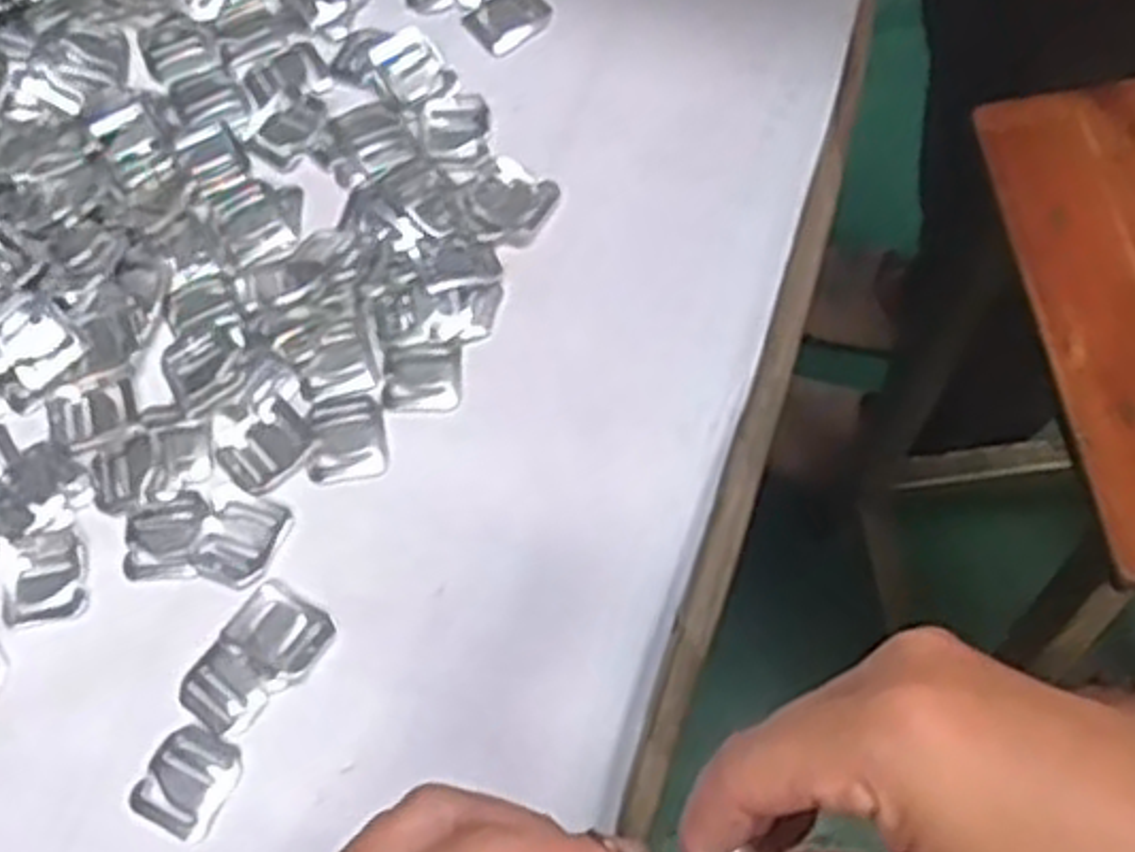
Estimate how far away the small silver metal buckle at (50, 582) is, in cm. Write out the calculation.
Edge pixels: (45, 529), (45, 622)
Physical size ≈ 3.5 cm
Size in pixels = 622 - 529 = 93 px
Focal length ≈ 1290 px
Depth = focal length × physical size / size in pixels = 1290 × 3.5 / 93 = 48.5 cm
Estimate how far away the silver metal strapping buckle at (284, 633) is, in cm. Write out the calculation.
Edge pixels: (245, 601), (317, 662)
Physical size ≈ 3.4 cm
Size in pixels = √((317 - 245)² + (662 - 601)²) = 94 px
Depth = focal length × physical size / size in pixels = 1290 × 3.4 / 94 = 46.7 cm
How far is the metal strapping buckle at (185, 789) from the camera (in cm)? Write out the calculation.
Edge pixels: (215, 734), (159, 829)
Physical size ≈ 3.9 cm
Size in pixels = √((215 - 159)² + (829 - 734)²) = 110 px
Depth = focal length × physical size / size in pixels = 1290 × 3.9 / 110 = 45.7 cm
